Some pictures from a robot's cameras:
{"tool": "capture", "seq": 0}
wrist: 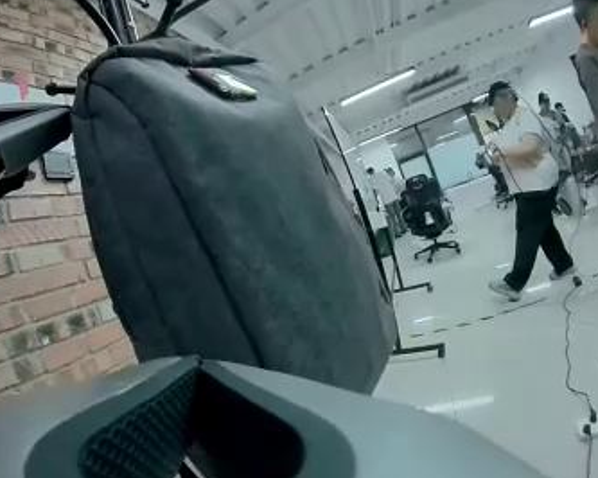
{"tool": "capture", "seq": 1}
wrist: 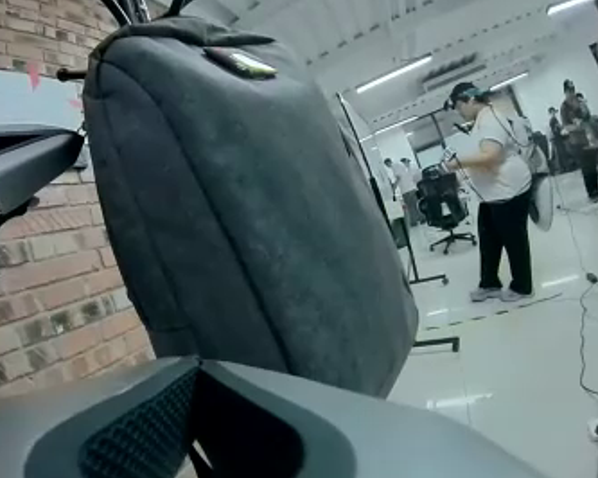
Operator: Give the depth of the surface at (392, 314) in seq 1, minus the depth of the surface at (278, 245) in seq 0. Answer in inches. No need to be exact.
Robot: 2
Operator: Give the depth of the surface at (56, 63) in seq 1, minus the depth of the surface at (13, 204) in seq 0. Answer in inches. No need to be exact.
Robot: 4
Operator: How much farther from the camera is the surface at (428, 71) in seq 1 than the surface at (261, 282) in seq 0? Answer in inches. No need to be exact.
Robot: 149
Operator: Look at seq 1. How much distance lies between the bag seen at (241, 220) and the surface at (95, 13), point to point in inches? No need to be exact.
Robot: 47
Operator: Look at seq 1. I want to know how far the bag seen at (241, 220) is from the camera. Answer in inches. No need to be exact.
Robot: 6
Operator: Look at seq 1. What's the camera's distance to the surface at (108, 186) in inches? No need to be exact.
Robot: 5
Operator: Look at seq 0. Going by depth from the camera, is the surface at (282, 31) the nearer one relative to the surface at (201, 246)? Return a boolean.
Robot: False
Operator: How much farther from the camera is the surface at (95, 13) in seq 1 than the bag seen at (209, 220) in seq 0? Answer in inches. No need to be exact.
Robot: 19
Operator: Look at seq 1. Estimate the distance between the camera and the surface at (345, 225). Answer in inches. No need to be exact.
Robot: 8
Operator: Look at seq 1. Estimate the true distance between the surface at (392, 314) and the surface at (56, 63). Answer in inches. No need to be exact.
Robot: 39
